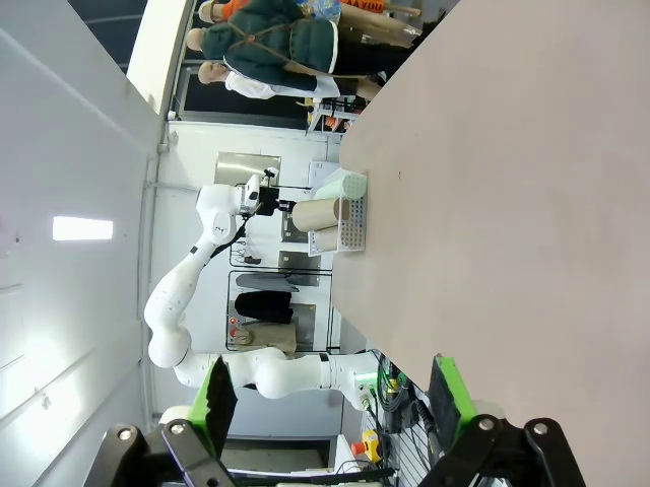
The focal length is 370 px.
How much distance separates the camera from the point at (88, 332)? [m] Tell me briefly.
2.49 m.

Is the point at (144, 160) less than 2 m out from the lens? (Y/N)
N

For the point at (86, 350) and the point at (324, 333), which is farther from the camera? Tell me briefly.
It's the point at (324, 333).

How far back from the lens is the point at (374, 139)? [m] Tell me briefly.
Its depth is about 0.86 m.

Am I right that the point at (257, 130) is closer to the camera than the point at (492, 212), or not? (Y/N)
N

